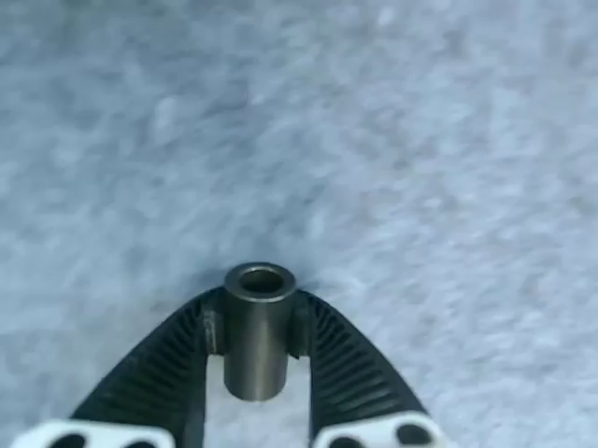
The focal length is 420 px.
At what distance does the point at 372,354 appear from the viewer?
3.85 inches

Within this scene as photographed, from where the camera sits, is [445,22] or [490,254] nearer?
[445,22]

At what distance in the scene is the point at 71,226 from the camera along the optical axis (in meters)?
0.124

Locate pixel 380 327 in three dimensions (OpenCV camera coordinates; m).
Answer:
(0.025, 0.034, 0.140)

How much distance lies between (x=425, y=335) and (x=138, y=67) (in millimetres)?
117

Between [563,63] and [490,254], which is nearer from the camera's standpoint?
[563,63]

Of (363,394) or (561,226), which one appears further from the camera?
(561,226)

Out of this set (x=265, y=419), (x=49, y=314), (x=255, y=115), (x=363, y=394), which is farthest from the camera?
(x=265, y=419)

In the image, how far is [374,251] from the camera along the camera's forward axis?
128 millimetres

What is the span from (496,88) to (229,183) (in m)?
0.074

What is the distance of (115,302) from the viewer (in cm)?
13.6

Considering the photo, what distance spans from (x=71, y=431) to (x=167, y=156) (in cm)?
6.9

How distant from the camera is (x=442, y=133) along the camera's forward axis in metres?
0.112

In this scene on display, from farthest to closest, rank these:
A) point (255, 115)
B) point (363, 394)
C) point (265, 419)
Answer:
1. point (265, 419)
2. point (255, 115)
3. point (363, 394)

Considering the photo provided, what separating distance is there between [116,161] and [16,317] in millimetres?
67

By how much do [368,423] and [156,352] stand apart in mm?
50

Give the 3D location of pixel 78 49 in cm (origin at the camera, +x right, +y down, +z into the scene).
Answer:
(-5.5, -4.2, 10.2)

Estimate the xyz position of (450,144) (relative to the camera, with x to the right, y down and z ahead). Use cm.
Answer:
(3.9, -2.2, 11.4)

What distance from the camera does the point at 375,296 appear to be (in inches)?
5.31

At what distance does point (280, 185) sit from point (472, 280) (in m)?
0.067

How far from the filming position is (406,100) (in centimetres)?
10.9

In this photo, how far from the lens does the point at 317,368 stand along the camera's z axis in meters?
0.095

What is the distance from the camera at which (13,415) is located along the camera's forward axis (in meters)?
0.159
